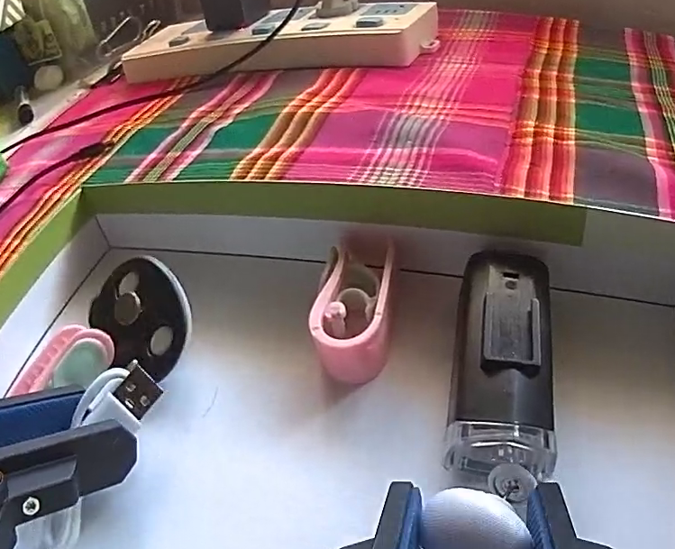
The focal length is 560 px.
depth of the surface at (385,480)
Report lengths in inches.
5.4 in.
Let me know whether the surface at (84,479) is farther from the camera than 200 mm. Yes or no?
No.
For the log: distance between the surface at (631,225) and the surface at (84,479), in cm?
17.0 cm.
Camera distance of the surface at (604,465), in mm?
125 mm.
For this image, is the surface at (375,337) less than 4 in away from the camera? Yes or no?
No.
